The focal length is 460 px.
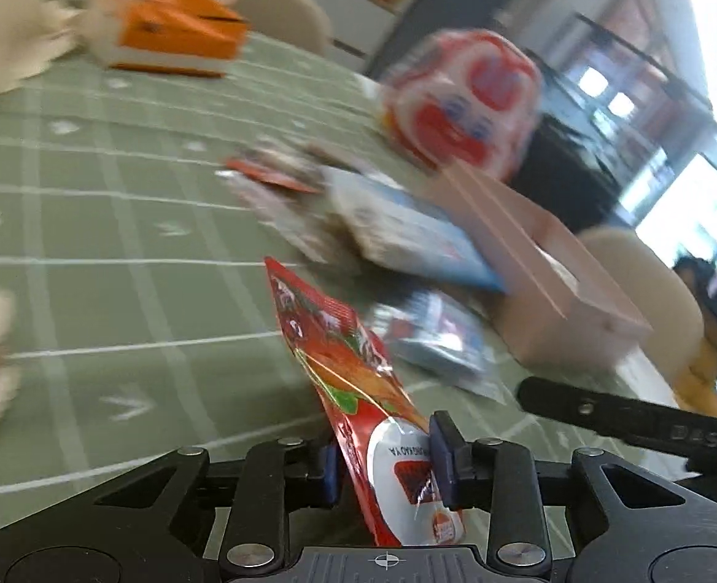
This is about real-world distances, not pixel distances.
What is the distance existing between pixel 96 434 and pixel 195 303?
84mm

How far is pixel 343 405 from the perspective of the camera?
13.1cm

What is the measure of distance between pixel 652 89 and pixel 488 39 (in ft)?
8.12

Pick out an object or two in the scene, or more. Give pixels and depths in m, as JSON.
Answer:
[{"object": "red snack packet", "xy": [359, 390], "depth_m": 0.143}, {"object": "green checked table", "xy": [95, 285], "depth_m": 0.172}]

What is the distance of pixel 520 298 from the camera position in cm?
33.7

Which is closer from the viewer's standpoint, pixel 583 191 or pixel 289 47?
pixel 289 47

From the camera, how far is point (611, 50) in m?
2.20

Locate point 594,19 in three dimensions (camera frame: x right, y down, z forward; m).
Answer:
(1.442, -1.729, 2.241)

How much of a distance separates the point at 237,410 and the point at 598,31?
290.6 centimetres

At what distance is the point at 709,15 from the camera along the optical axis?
1960 mm

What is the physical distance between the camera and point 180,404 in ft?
0.52

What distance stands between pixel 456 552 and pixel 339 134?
19.88 inches

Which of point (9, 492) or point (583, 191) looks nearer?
point (9, 492)

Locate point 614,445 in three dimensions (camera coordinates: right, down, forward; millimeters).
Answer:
(210, 126, 322)

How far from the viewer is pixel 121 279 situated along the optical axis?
0.18m

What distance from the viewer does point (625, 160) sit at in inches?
77.79

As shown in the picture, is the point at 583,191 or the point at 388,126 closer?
the point at 388,126

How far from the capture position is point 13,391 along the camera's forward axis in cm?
11.7
